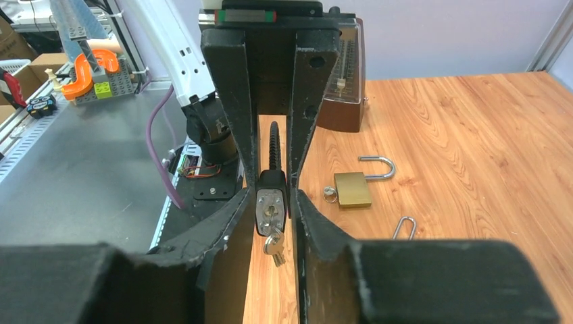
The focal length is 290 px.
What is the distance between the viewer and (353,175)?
19.35 inches

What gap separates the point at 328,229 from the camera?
0.089 metres

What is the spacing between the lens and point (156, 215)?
1.552 feet

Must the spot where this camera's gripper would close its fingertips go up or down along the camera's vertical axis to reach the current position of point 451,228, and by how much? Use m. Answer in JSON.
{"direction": "down", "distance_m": 0.084}

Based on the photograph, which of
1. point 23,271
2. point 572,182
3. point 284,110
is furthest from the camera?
point 572,182

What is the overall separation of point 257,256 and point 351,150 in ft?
0.873

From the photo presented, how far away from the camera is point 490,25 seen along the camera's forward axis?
2.195 feet

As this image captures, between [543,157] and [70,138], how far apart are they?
93.4cm

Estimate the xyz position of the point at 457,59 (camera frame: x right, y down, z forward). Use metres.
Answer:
(0.441, -0.255, 0.728)

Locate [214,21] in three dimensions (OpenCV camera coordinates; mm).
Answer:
(-33, -67, 139)

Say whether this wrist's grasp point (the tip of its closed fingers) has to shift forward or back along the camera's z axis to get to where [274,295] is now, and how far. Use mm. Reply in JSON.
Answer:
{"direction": "forward", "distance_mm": 230}

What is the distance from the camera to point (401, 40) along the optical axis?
696mm

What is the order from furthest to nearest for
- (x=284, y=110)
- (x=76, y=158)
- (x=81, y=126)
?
(x=81, y=126)
(x=76, y=158)
(x=284, y=110)

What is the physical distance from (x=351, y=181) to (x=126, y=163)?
42.7 centimetres

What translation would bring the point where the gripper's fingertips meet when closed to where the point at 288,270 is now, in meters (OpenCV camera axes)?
(0.012, 0.134, 0.252)

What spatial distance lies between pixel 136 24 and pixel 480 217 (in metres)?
0.797

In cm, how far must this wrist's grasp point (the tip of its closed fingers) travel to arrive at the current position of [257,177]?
4.0

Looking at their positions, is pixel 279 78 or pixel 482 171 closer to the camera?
pixel 279 78

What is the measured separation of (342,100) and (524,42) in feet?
1.716

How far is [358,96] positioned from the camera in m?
0.542

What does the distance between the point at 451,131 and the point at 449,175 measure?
4.83 inches

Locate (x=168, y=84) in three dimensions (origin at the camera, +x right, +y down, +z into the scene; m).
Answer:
(-0.299, -0.199, 0.750)

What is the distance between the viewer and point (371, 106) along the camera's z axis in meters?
0.641

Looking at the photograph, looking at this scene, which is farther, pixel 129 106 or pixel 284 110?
pixel 129 106

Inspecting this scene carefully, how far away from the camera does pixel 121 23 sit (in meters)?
0.657

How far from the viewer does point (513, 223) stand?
430mm

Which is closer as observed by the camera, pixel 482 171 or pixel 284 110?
pixel 284 110
